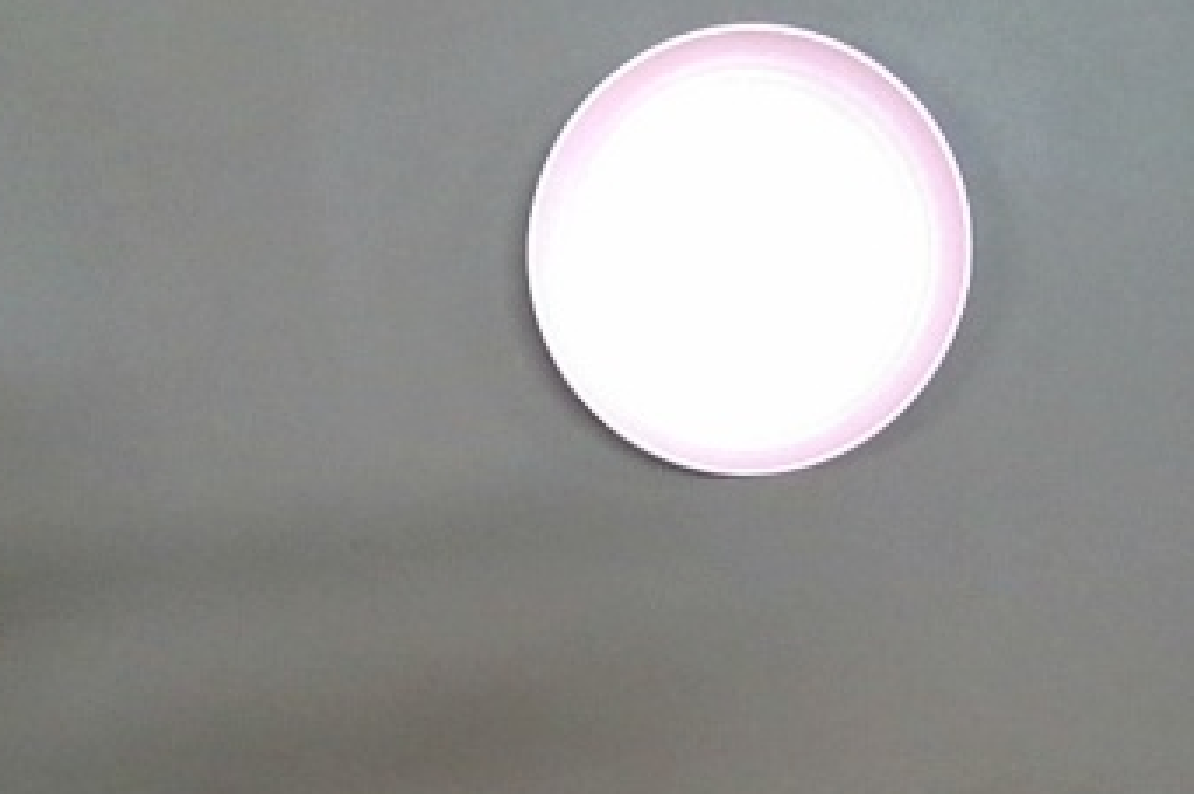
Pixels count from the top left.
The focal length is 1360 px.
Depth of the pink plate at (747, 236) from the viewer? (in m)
0.604

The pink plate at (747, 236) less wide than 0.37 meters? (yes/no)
Yes

